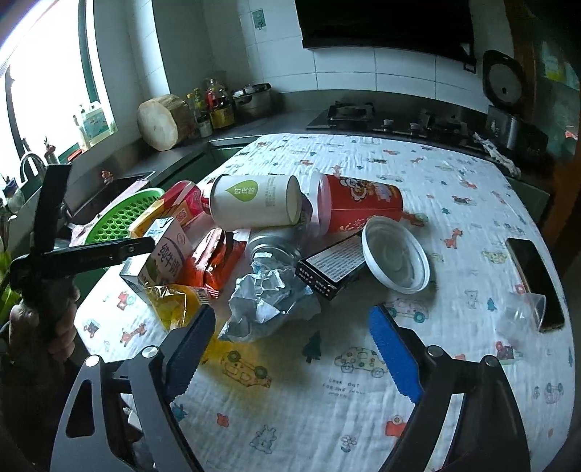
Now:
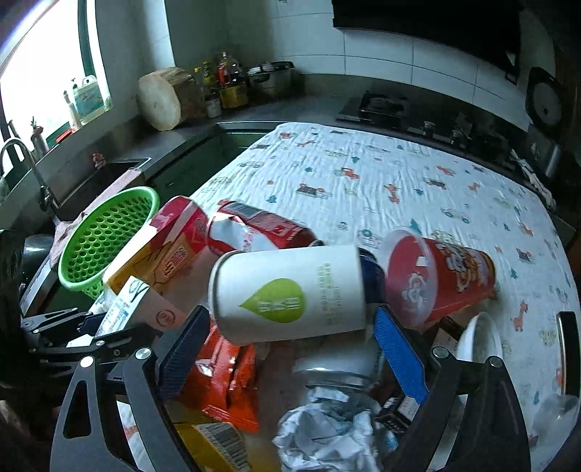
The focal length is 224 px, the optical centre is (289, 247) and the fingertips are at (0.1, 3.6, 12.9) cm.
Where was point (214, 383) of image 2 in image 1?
[198, 269]
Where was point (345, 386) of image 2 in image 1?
[273, 246]
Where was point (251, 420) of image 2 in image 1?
[215, 290]
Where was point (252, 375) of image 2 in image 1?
[221, 261]
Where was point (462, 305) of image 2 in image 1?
[367, 214]
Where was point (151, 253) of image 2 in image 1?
[164, 211]
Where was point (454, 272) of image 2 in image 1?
[348, 187]
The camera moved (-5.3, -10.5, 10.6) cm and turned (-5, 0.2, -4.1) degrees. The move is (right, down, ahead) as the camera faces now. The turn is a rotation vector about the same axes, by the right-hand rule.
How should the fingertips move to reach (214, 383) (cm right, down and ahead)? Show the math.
Match in image 1: (198, 269)
Lens distortion: too large to triangulate
Estimated depth ≈ 13.8 cm
Right of the camera ≈ -5.6 cm
Down from the camera ≈ 10.1 cm
Offset = (right, down, depth) - fingertips = (-5.6, 10.1, 13.8) - (0.1, 3.6, 12.9) = (-5.7, 6.5, 0.9) cm
Is that point where the fingertips would close? no
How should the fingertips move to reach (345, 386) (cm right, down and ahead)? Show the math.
Match in image 1: (273, 246)
Lens distortion: too large to triangulate
Estimated depth ≈ 11.4 cm
Right of the camera ≈ 3.4 cm
Down from the camera ≈ 8.4 cm
Offset = (right, down, depth) - fingertips = (3.4, 8.4, 11.4) - (0.1, 3.6, 12.9) = (3.3, 4.8, -1.5) cm
Is that point where the fingertips would close? no
